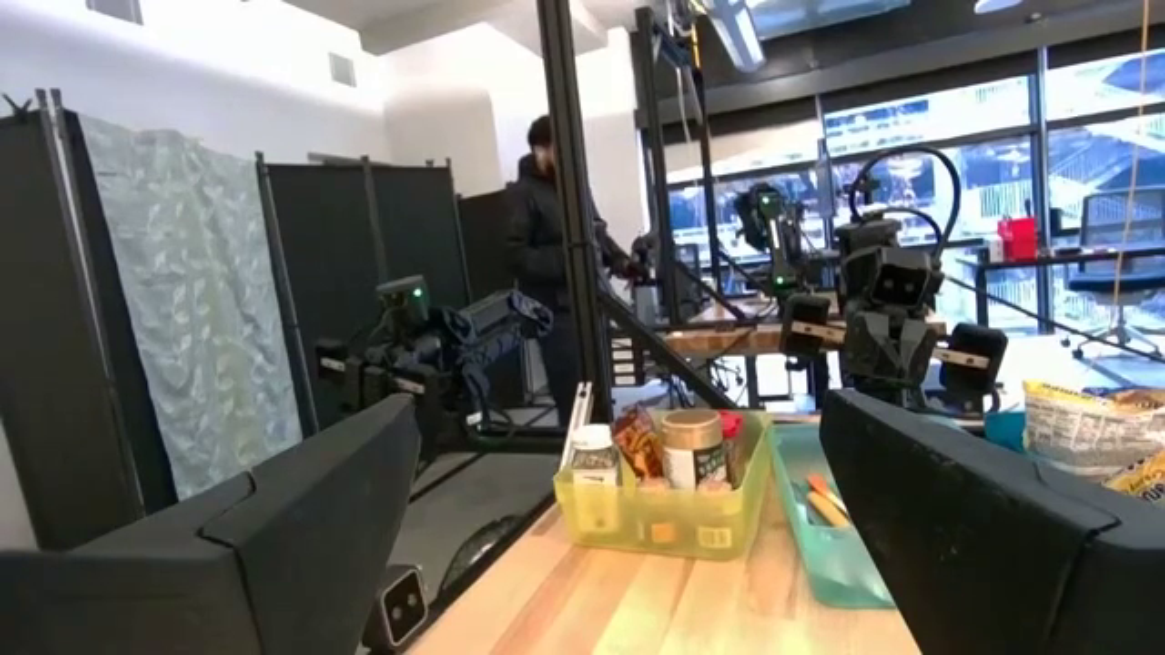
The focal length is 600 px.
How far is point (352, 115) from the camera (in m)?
4.27
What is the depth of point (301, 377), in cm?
278.8
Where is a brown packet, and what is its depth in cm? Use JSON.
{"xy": [638, 439], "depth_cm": 59.9}
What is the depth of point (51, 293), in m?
1.95
